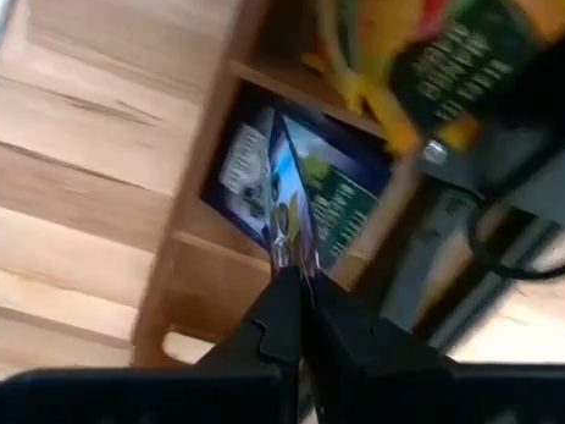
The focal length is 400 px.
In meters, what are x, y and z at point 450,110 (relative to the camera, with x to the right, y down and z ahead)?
(0.051, -0.031, 0.122)

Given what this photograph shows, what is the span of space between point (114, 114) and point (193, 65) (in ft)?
0.158

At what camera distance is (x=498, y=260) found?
206 mm

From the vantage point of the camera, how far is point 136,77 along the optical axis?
0.601 feet

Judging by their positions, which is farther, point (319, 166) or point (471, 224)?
point (471, 224)

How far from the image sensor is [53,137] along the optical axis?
20.0cm

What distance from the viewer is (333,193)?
0.490ft

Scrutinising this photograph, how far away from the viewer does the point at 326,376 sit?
0.077 metres

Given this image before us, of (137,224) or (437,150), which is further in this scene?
(137,224)

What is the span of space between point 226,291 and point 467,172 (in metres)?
0.152

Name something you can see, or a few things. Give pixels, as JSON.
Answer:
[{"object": "sachet", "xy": [289, 188]}]

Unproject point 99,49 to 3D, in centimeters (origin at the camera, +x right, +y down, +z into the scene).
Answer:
(-8.3, -7.4, 17.7)

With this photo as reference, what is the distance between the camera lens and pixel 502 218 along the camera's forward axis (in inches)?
7.96

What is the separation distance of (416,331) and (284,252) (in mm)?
163

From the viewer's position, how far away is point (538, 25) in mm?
102

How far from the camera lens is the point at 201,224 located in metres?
0.175

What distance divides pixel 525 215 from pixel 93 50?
0.220 metres

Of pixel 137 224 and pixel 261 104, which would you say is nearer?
pixel 261 104
